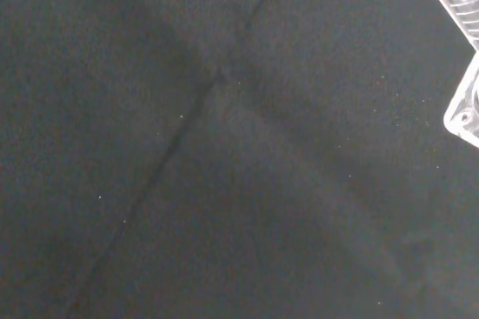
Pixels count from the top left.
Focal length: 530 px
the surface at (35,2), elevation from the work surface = 0.000m
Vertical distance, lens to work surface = 0.232m
